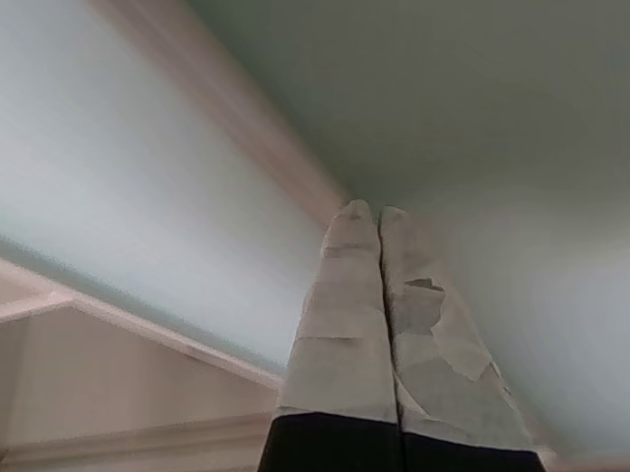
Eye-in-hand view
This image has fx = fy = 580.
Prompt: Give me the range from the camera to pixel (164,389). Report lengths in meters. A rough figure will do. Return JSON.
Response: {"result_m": 0.94}

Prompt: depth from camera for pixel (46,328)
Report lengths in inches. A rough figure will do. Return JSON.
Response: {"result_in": 43}

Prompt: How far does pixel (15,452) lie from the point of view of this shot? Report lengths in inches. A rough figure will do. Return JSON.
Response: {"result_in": 40}

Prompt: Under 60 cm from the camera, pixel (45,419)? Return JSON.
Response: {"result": false}

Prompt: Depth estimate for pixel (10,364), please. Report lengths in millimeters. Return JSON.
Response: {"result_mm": 1036}

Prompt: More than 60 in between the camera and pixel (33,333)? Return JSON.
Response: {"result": false}

